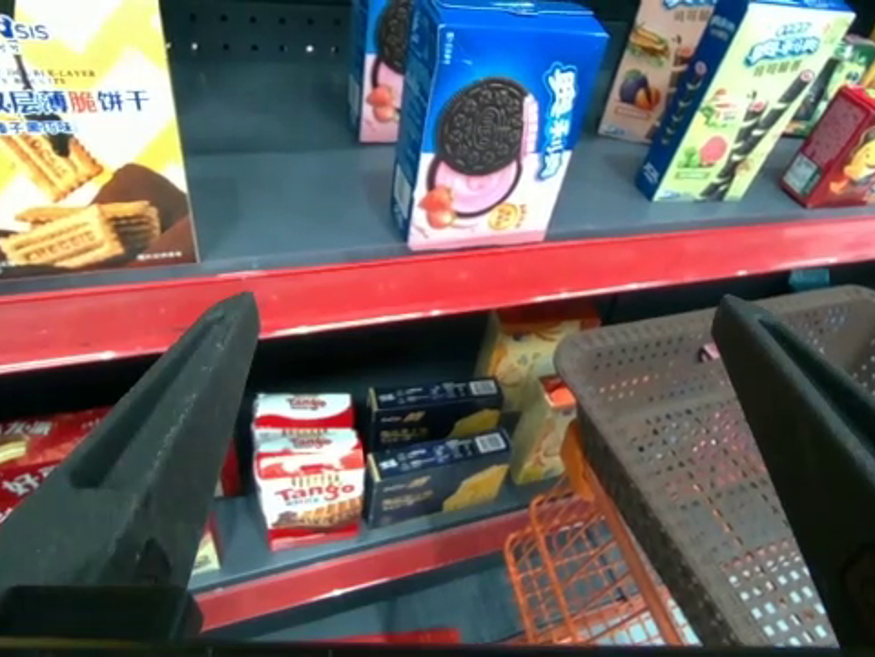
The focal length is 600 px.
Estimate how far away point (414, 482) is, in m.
0.653
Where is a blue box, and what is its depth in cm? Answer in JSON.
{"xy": [505, 57], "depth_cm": 31.2}
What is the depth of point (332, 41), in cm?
59.1
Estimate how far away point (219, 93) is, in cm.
51.8
